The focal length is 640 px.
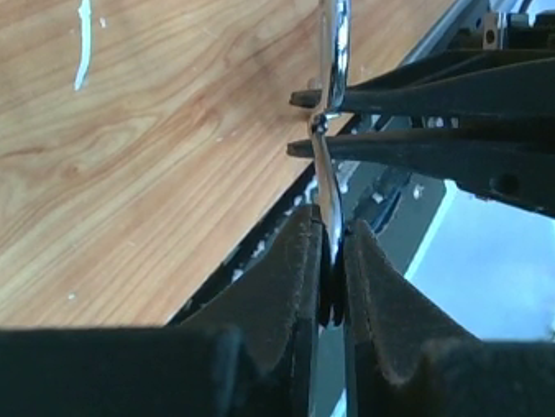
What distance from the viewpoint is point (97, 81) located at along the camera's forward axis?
0.224 meters

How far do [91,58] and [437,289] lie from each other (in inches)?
13.63

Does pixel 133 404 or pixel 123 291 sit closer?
pixel 133 404

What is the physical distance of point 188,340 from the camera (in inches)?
1.42

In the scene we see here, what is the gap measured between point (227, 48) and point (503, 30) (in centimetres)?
11.8

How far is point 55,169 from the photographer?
214 mm

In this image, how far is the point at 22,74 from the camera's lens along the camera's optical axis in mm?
202

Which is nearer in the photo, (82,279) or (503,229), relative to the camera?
(82,279)

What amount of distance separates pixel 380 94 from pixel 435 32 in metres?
0.286

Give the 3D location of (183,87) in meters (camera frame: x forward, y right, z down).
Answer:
(0.259, -0.038, -0.049)

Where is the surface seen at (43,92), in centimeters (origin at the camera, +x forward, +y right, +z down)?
(20.8, -7.4, -3.7)

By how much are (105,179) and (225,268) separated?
0.078 meters

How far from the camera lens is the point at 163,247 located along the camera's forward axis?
0.840 ft

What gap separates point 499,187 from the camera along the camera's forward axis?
21.3 cm

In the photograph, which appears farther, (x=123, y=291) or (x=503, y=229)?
(x=503, y=229)

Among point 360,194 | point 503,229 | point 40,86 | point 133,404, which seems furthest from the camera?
point 503,229

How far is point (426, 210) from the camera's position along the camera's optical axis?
46.3 cm

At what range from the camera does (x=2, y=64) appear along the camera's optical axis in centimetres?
19.6

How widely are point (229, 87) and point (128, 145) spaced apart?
0.063 meters

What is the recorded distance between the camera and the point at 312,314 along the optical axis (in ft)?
0.302

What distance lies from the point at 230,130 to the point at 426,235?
9.04 inches

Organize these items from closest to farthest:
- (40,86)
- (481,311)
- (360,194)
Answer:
(40,86) → (360,194) → (481,311)

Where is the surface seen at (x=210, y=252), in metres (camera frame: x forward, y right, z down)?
(0.279, -0.028, 0.018)
